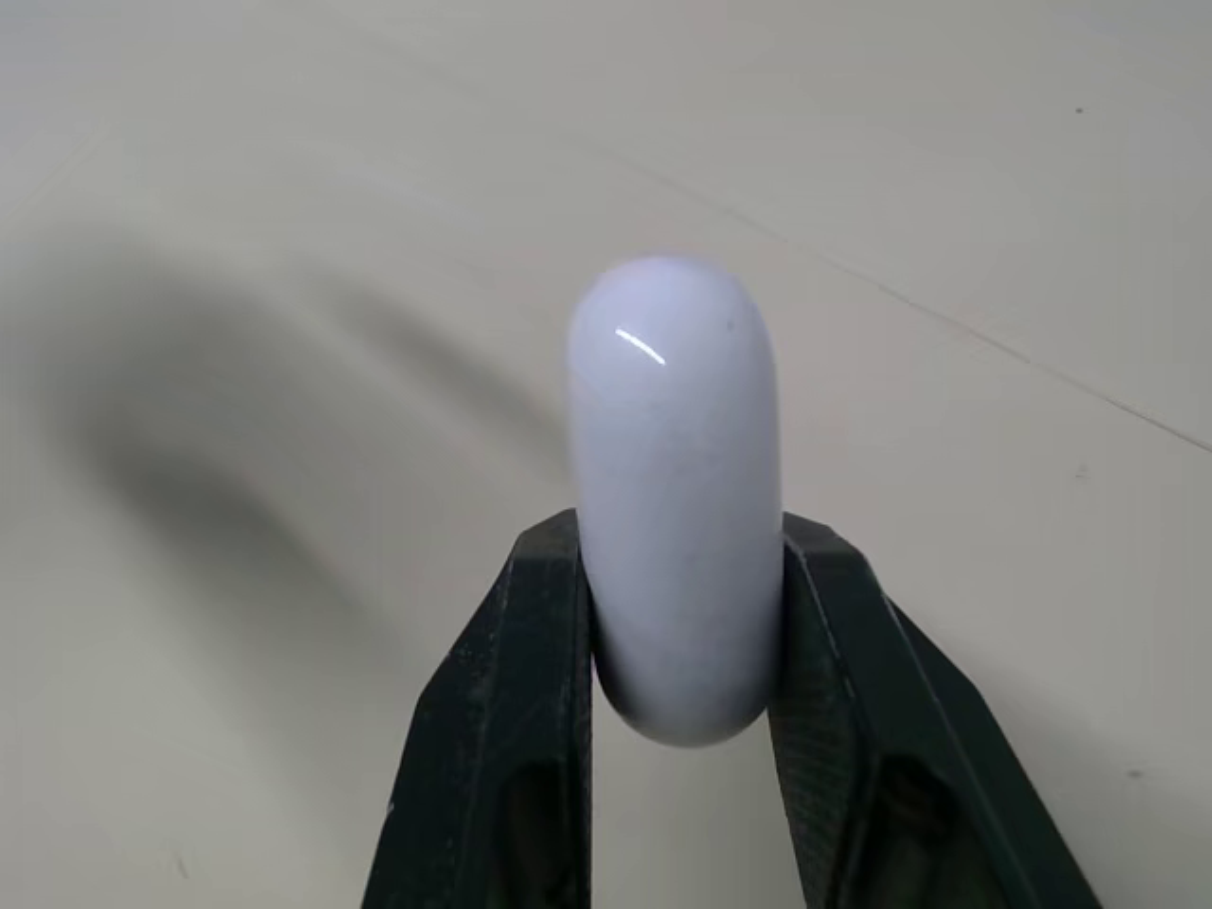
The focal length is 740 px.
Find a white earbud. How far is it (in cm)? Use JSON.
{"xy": [671, 360], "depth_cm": 6.6}
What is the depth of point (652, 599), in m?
0.070
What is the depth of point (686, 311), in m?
0.067
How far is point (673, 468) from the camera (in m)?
0.066
